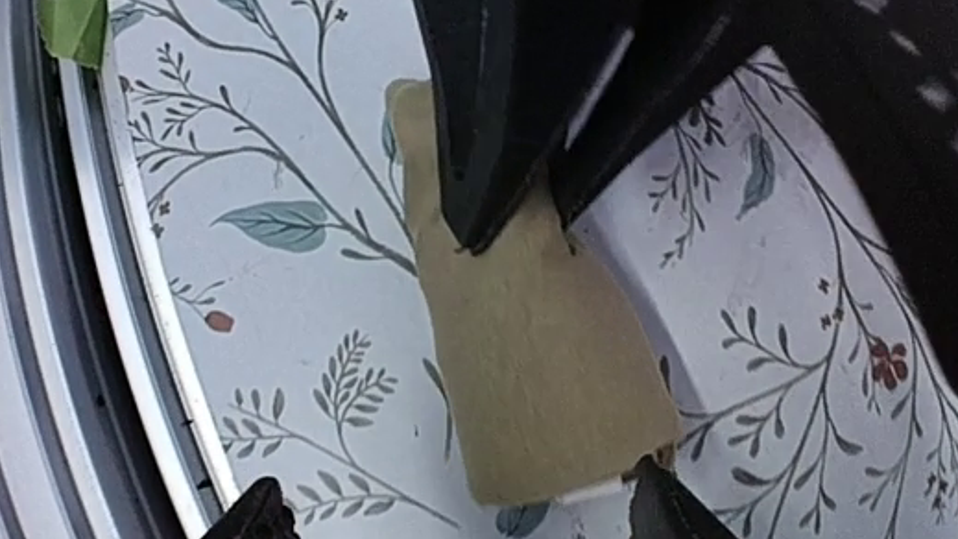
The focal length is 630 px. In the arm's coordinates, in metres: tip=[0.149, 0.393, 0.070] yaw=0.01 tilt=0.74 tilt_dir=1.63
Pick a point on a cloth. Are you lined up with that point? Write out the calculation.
Cloth: pixel (550, 371)
Spot straight below the gripper: (468, 474)
Offset right in the image ≈ 0.017 m
Offset up in the image ≈ 0.022 m
Image right, in the arm's axes = (cos(yaw), sin(yaw)) = (cos(0.01), sin(0.01)) = (1.000, 0.010)
Image up, in the arm's axes = (-sin(yaw), cos(yaw)) = (-0.010, 1.000)
Move = offset right * image right + offset up * image up = 0.017 * (1.000, 0.010) + 0.022 * (-0.010, 1.000) = (0.017, 0.022) m
Goal = tip + move = (0.149, 0.393) + (0.017, 0.022) = (0.166, 0.415) m
Distance to move = sqrt(0.017^2 + 0.022^2) = 0.028 m
Lined up (within 0.02 m)? 0.028 >= 0.02, so no
